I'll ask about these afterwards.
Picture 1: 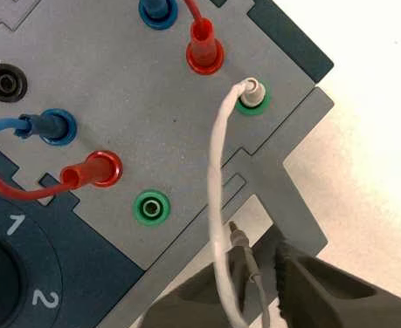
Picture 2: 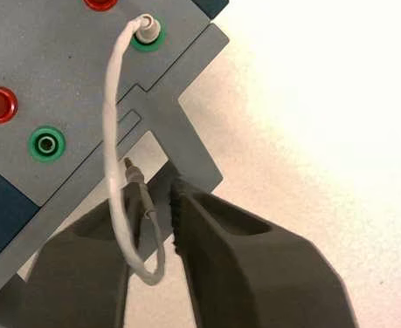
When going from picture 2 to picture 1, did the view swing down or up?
up

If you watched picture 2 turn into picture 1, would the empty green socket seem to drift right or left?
right

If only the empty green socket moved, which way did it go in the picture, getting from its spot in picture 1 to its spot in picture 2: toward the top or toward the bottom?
toward the top

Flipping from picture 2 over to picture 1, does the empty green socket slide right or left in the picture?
right

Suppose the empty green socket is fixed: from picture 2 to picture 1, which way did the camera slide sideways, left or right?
left

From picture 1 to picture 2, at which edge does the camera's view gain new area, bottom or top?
bottom

